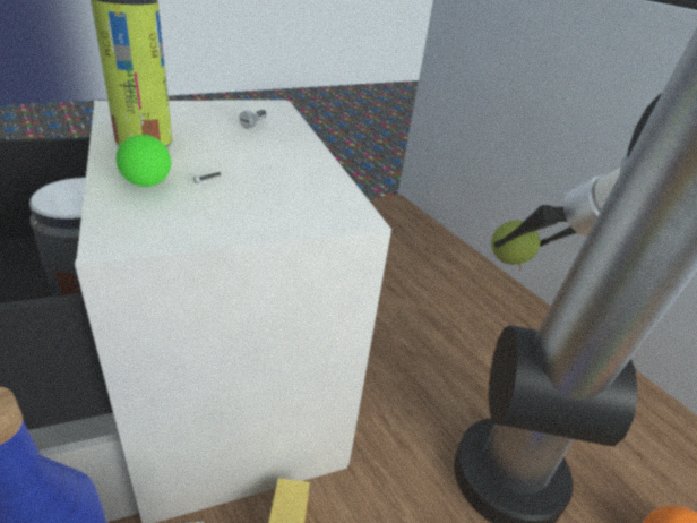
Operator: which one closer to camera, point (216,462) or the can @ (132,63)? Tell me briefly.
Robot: That's the can @ (132,63).
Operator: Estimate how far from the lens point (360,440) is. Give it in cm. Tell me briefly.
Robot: About 62.7 cm.
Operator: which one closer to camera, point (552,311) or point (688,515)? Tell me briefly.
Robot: That's point (552,311).
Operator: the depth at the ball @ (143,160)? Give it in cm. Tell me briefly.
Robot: The camera is 39.4 cm from the ball @ (143,160).
